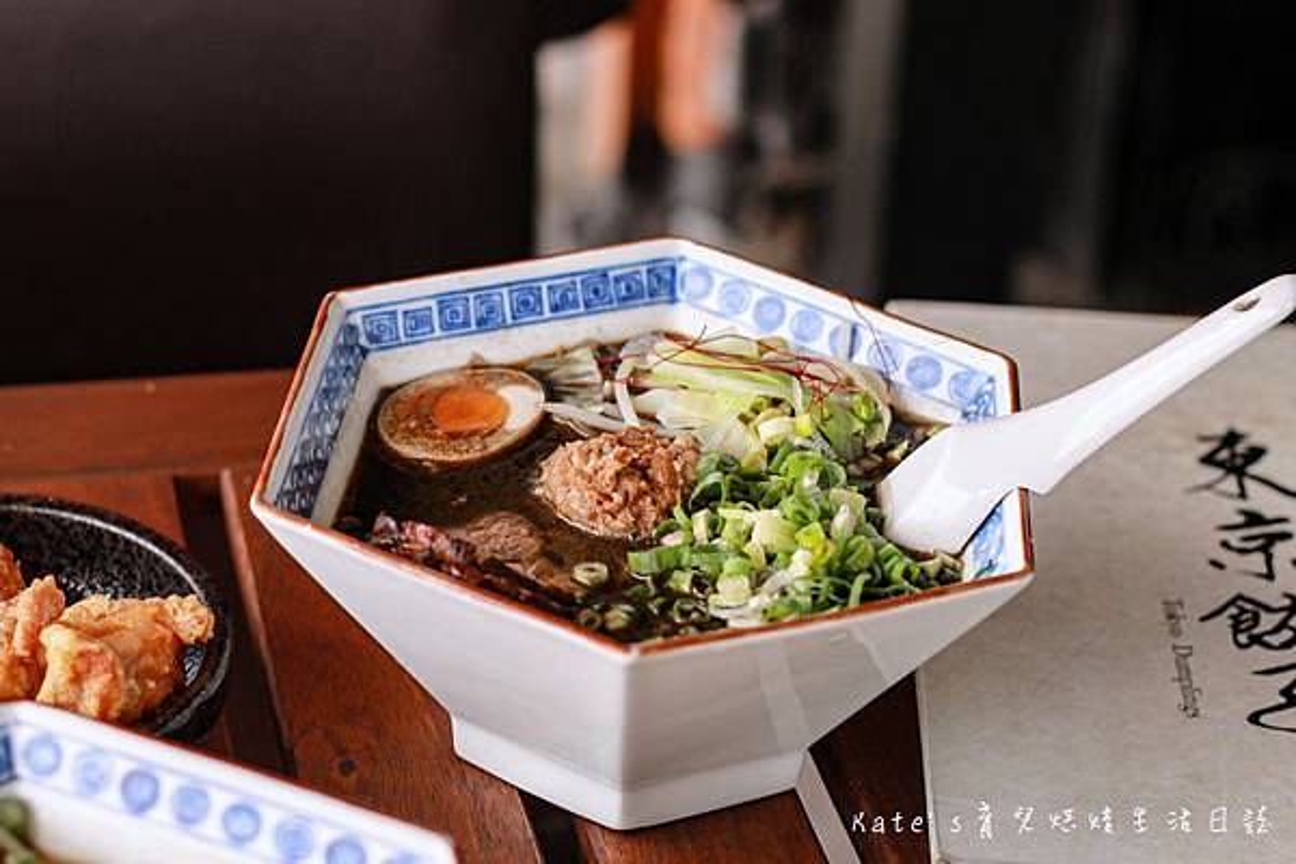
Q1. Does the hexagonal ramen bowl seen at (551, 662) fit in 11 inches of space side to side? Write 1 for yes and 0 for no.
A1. 1

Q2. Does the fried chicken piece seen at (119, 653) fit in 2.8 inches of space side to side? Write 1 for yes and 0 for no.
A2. 1

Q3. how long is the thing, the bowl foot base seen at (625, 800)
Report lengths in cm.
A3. 8.9

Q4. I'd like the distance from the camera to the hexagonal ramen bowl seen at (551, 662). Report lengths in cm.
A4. 61.9

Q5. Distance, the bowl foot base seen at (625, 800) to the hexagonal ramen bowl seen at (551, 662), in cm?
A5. 7.2

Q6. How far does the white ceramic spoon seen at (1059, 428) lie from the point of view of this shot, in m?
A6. 0.672

